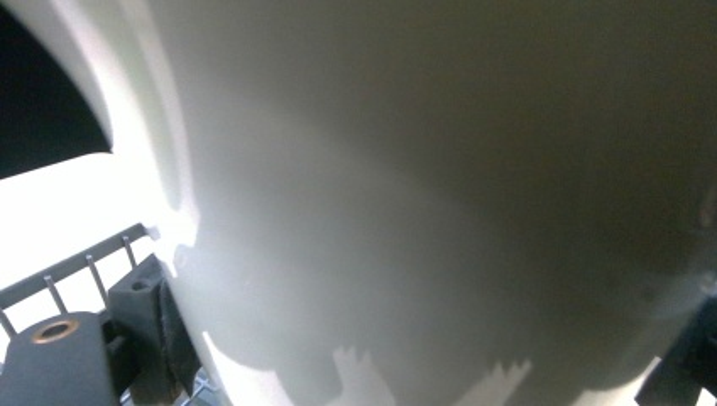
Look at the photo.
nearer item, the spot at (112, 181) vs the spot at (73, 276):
the spot at (73, 276)
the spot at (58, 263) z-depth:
0.178 m
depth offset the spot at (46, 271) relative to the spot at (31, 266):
-0.157 m
